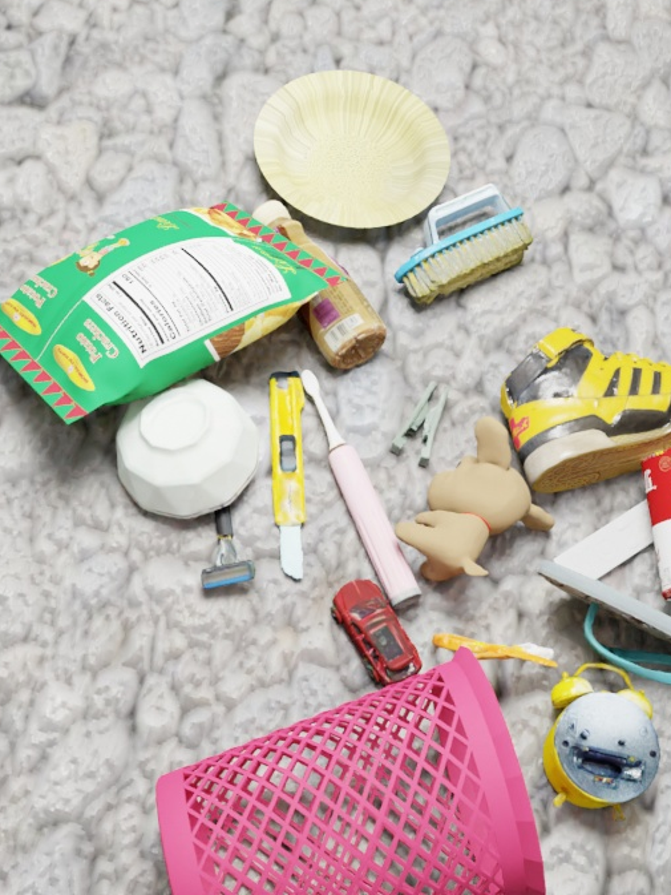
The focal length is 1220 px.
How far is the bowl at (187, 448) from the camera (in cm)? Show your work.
Opposite edges: (115, 448), (260, 448)
True size parallel to the image plane ~ 11.6 cm
Size in the image = 260 - 115 = 145 px
Distance = focal length * true size / size in the image = 1220 * 11.6 / 145 = 97.6 cm
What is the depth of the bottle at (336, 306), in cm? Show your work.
Opposite edges: (262, 203), (367, 361)
True size parallel to the image plane ~ 16.8 cm
Size in the image = sqrt((367 - 262)**2 + (361 - 203)**2) = 190 px
Distance = focal length * true size / size in the image = 1220 * 16.8 / 190 = 107.9 cm
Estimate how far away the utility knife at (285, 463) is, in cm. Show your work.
Opposite edges: (287, 372), (289, 578)
True size parallel to the image plane ~ 17.2 cm
Size in the image = sqrt((289 - 287)**2 + (578 - 372)**2) = 206 px
Distance = focal length * true size / size in the image = 1220 * 17.2 / 206 = 101.9 cm
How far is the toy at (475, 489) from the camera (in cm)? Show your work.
Opposite edges: (396, 534), (512, 450)
True size parallel to the image plane ~ 11.6 cm
Size in the image = sqrt((512 - 396)**2 + (534 - 450)**2) = 143 px
Distance = focal length * true size / size in the image = 1220 * 11.6 / 143 = 99.0 cm
